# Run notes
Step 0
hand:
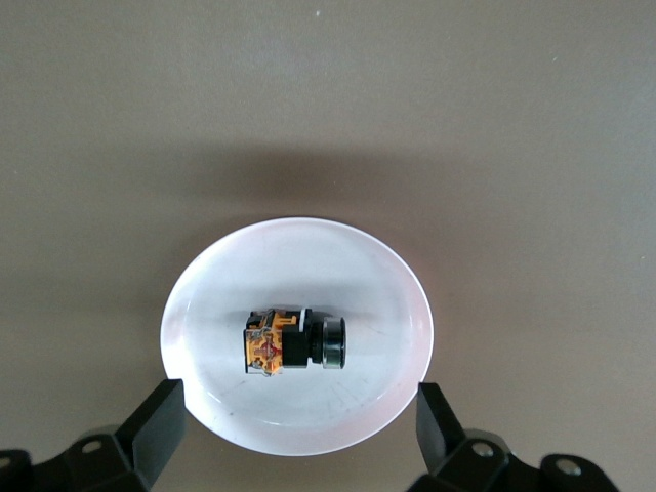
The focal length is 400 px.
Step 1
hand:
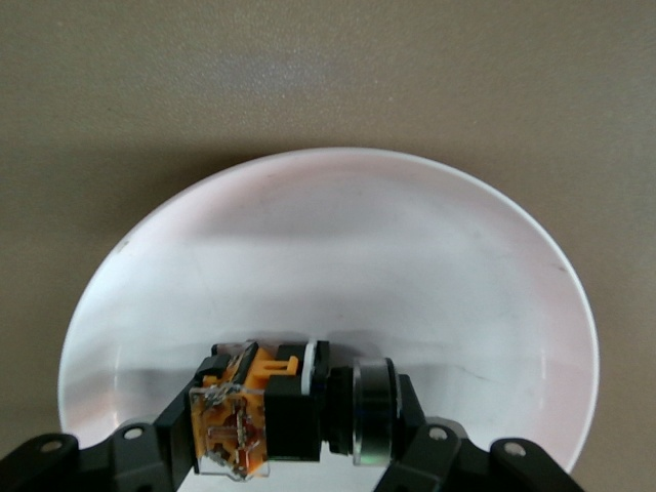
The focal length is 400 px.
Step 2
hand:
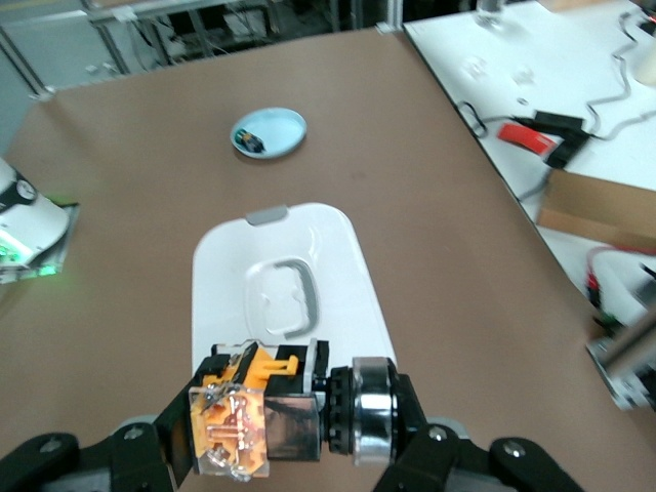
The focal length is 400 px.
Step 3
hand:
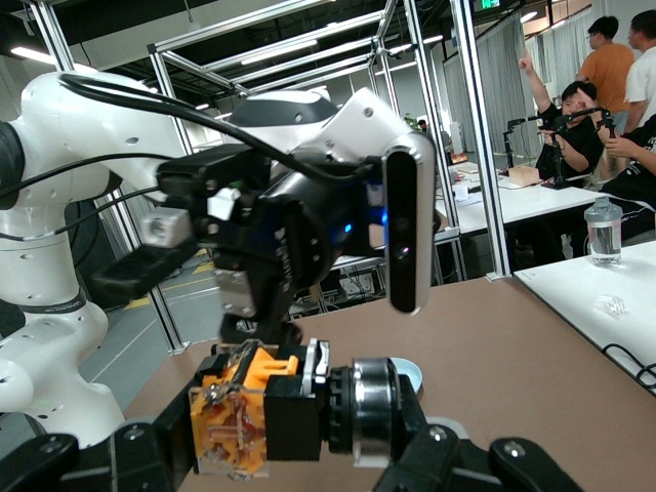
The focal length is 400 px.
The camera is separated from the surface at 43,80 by 399 mm.
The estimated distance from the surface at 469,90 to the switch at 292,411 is 1323 mm.
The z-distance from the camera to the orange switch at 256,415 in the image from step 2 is 121 mm.
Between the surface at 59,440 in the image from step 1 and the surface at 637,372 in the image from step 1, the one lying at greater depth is the surface at 637,372 in the image from step 1.
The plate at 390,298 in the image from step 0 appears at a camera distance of 280 mm.
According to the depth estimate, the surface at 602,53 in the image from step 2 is 1099 mm from the camera.
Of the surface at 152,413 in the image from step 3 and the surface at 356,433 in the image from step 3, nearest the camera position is the surface at 356,433 in the image from step 3.
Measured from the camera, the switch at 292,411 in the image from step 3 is 119 mm away.
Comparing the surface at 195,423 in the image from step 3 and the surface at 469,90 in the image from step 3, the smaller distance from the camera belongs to the surface at 195,423 in the image from step 3.
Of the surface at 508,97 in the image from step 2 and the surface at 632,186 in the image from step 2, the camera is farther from the surface at 508,97 in the image from step 2.
